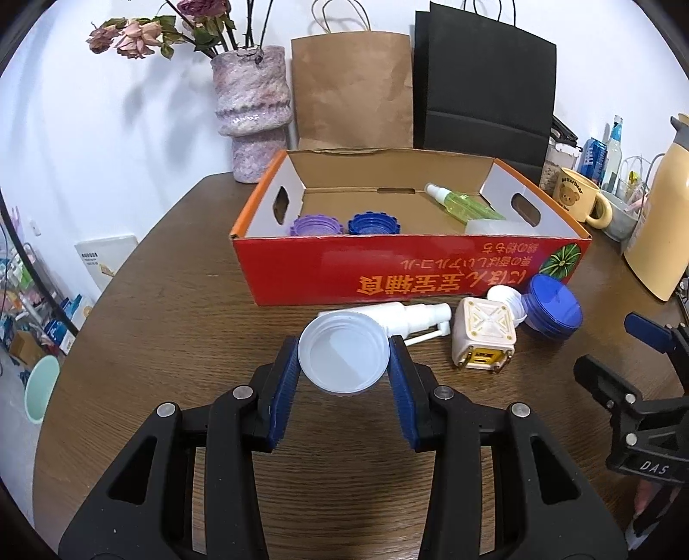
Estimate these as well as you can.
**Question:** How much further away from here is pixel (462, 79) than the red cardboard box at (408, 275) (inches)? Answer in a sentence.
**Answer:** Pixel (462, 79) is farther from the camera than the red cardboard box at (408, 275) by 4.1 inches.

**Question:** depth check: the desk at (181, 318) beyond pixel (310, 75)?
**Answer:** No.

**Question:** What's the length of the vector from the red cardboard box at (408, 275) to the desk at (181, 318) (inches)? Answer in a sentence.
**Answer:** The actual distance between the red cardboard box at (408, 275) and the desk at (181, 318) is close to 7.8 inches.

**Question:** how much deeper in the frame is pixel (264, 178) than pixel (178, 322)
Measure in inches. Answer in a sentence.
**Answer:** The depth gap between pixel (178, 322) and the farther pixel (264, 178) is 1.9 inches.

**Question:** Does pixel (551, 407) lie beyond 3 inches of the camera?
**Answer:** Yes.

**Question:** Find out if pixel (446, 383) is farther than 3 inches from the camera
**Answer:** Yes.

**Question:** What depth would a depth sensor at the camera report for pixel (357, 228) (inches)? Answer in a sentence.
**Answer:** The z-distance from the camera to pixel (357, 228) is 10.8 inches.

